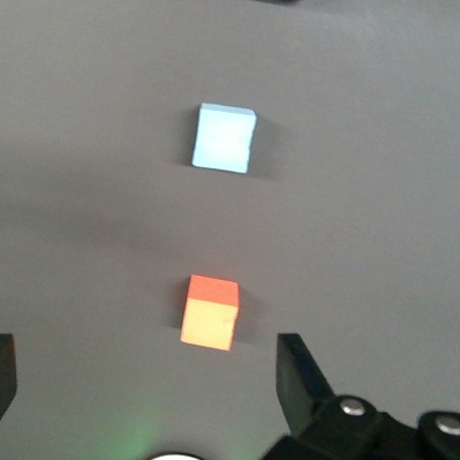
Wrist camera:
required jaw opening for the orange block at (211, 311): 5.9 cm
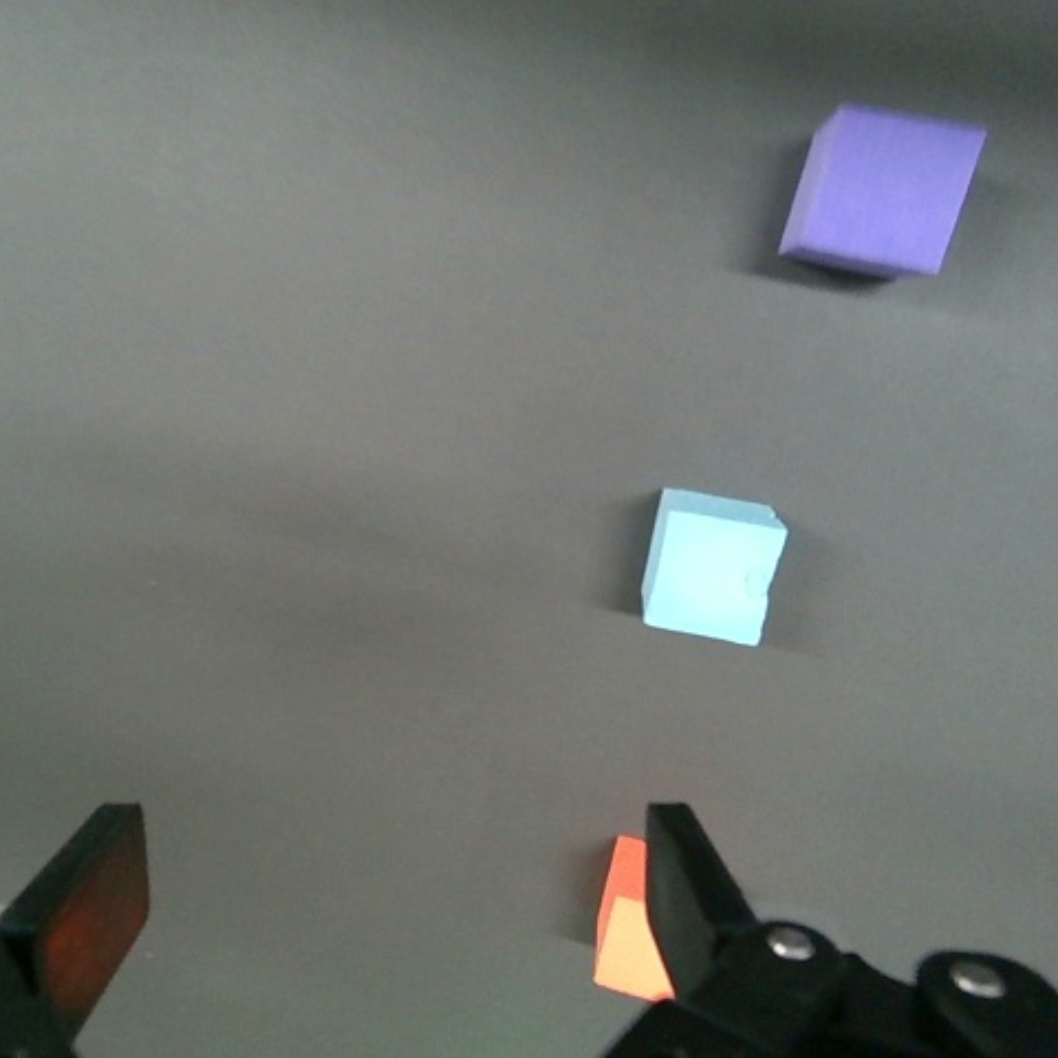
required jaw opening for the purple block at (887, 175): 6.9 cm
